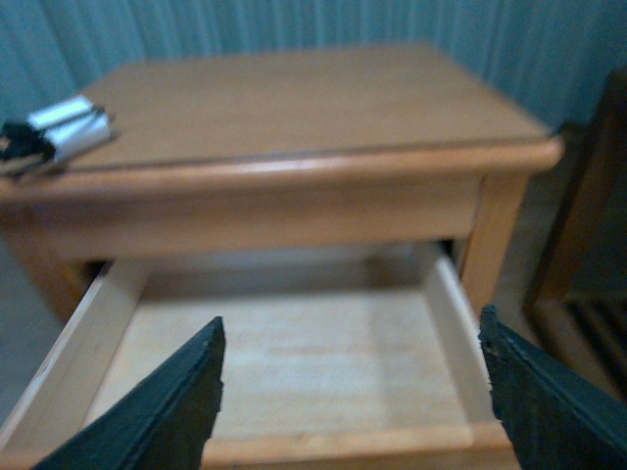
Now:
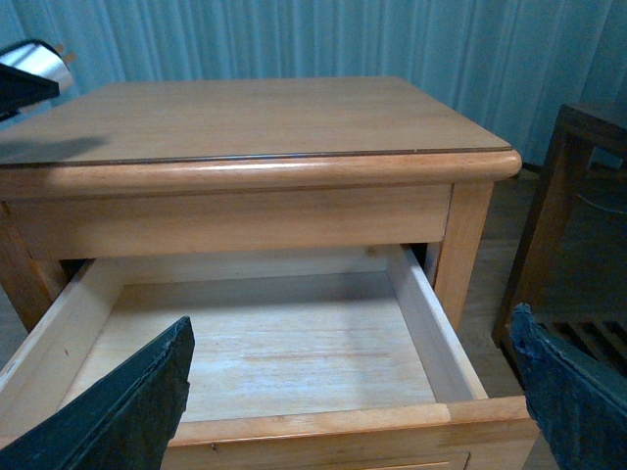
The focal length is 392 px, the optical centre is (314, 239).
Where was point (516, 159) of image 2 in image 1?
[554, 148]
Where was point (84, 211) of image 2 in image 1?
[103, 215]
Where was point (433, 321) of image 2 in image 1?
[458, 320]
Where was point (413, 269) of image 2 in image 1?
[439, 264]
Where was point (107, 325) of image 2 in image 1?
[133, 318]
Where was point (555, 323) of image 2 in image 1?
[591, 301]
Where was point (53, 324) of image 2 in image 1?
[82, 323]
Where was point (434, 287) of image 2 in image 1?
[461, 279]
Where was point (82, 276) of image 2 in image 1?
[106, 274]
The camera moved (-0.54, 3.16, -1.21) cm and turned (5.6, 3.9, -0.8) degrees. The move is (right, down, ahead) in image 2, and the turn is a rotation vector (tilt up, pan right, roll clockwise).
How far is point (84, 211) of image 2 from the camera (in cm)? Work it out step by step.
In image 1: (103, 215)
Lens distortion: small
Corrected for the turn = (103, 215) rotated by (-5.6, -3.9, 0.8) degrees = (68, 250)
Disparity in y = 250 - 211 = 39 px
Pixels from centre = 250 - 239 = 11 px
Depth = (focal length × move down - pixels from centre × move ahead) / disparity = (392 × 3.16 - 11 × (-1.21)) / 39 = (1238.72 - (-13.31)) / 39 = 1252.03 / 39 = 32.1 cm
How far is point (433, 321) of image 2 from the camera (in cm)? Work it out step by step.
In image 1: (458, 320)
Lens distortion: small
Corrected for the turn = (458, 320) rotated by (-5.6, -3.9, 0.8) degrees = (430, 360)
Disparity in y = 360 - 321 = 39 px
Pixels from centre = 360 - 239 = 121 px
Depth = (focal length × move down - pixels from centre × move ahead) / disparity = (392 × 3.16 - 121 × (-1.21)) / 39 = (1238.72 - (-146.41)) / 39 = 1385.13 / 39 = 35.5 cm
